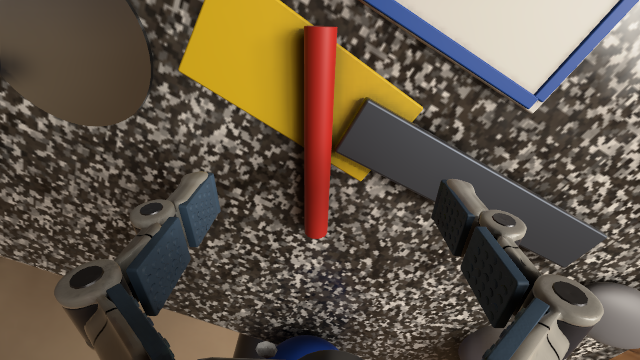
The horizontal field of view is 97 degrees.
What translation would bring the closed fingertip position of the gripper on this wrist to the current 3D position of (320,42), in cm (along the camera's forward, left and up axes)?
(0.7, 0.3, 7.8)

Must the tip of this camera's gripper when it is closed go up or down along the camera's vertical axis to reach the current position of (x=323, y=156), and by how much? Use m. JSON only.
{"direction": "up", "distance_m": 0.022}

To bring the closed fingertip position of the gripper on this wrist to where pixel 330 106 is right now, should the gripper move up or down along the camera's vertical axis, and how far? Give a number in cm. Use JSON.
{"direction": "up", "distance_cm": 5.0}

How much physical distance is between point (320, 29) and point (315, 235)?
0.136 metres

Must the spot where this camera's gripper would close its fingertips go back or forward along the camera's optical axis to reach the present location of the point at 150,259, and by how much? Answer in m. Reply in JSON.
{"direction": "back", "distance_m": 0.051}

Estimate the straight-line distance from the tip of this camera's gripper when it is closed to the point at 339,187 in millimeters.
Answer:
76

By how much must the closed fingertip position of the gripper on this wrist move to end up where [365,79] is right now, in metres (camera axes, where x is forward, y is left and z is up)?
(0.032, -0.025, 0.068)

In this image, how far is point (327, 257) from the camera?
0.251 meters

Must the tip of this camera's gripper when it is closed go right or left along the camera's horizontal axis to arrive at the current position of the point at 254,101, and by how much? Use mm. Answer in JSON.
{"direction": "left", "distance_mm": 45}

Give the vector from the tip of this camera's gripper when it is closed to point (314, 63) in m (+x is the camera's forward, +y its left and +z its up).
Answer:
(0.012, 0.006, 0.069)

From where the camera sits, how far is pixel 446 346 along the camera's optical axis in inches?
12.41

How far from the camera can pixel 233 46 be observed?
0.164 m

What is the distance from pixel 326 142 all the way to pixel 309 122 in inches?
0.65

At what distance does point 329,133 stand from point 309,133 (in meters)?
0.012

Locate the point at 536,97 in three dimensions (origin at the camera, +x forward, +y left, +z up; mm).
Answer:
(173, -132, 50)

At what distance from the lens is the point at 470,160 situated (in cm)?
18.8

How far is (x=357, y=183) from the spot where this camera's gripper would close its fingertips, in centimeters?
7.7

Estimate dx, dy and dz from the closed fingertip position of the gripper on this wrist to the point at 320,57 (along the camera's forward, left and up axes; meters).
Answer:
(0.010, 0.003, 0.072)

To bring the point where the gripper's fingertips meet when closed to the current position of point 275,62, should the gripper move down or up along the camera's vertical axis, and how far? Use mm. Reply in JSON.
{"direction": "up", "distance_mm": 77}

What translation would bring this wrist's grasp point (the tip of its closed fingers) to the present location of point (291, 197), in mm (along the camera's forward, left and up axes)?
(80, 25, -6)
